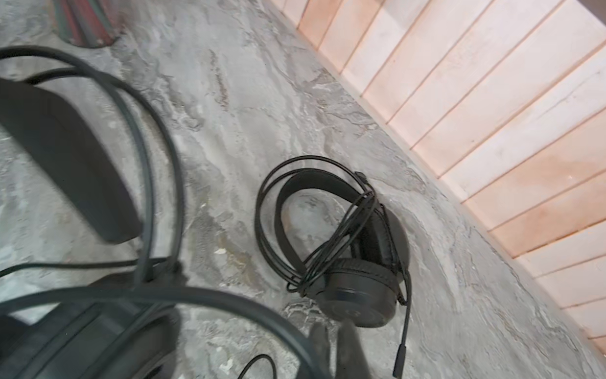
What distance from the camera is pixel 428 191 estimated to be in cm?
59.4

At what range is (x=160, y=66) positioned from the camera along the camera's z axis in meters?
0.52

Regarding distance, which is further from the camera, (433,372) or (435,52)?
(435,52)

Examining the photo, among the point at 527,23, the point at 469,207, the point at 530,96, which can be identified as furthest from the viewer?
the point at 469,207

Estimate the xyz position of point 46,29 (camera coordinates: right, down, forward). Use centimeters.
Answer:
(-36.4, -21.8, 48.1)

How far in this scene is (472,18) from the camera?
18.25 inches

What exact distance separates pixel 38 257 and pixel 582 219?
74.0cm

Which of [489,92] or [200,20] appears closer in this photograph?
[489,92]

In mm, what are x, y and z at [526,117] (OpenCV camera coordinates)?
(357, -108, 485)

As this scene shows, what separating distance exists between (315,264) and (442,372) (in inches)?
9.60

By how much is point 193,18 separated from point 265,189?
0.33m

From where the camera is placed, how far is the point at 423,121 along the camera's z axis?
2.000 ft

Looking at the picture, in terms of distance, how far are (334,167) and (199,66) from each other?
27.1 cm

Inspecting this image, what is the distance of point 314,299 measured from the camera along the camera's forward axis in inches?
16.33

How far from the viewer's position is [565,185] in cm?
49.8

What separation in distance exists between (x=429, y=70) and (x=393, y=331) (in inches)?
15.77

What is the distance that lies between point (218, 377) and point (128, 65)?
0.42m

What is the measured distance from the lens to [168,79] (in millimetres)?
512

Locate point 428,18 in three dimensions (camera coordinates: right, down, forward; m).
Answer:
(0.210, -0.269, 0.506)

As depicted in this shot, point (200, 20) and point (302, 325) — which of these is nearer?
point (302, 325)

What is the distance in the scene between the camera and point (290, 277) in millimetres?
442

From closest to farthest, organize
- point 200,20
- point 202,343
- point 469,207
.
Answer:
point 202,343 → point 200,20 → point 469,207

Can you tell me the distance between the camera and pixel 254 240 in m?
0.45
